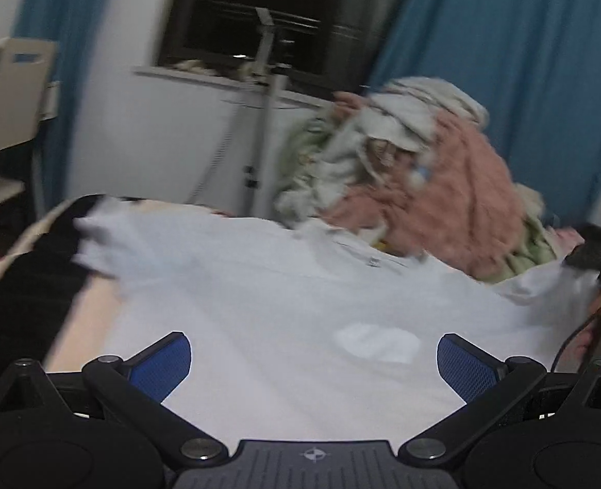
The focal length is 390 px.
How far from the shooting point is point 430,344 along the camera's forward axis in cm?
45.0

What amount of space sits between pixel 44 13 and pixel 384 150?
5.304 feet

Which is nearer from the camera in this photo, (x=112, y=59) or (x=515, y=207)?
(x=515, y=207)

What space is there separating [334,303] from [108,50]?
164.5 cm

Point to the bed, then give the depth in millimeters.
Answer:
(28, 277), 312 millimeters

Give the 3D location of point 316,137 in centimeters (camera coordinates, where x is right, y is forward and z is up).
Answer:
(5.5, 135.7, 38.6)

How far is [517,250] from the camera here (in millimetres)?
1253

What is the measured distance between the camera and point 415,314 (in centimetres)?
50.7

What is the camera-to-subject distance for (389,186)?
46.92 inches

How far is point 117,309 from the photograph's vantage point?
1.129ft

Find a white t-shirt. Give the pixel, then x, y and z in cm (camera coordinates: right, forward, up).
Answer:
(270,313), at (-3.3, 42.5, -7.8)

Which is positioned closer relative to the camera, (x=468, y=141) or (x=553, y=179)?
(x=468, y=141)

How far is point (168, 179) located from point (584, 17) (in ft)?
7.393

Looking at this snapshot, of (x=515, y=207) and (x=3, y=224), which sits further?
(x=3, y=224)

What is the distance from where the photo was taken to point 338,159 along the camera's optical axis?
4.020 ft

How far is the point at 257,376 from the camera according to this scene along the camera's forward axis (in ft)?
1.080

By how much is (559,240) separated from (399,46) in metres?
1.087

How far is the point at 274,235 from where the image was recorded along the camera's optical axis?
0.560 meters

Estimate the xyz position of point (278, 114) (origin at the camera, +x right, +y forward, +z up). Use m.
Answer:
(-0.094, 1.495, 0.527)
